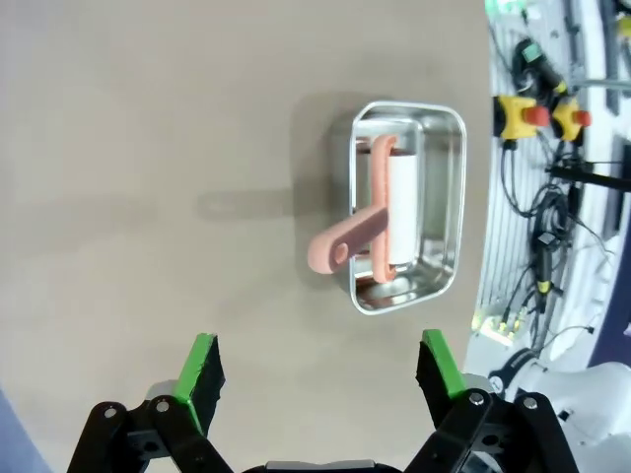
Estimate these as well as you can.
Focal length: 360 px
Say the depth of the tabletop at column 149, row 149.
It's about 253 mm away.

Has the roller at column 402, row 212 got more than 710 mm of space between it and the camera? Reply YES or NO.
NO

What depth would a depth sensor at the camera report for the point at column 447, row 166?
The point at column 447, row 166 sits about 333 mm away.

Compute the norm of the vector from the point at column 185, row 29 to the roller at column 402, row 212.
My estimate is 243 mm.

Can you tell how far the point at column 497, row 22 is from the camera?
Somewhere near 543 mm.

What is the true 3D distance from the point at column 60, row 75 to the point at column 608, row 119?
approx 1220 mm

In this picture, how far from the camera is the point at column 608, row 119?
755 mm.

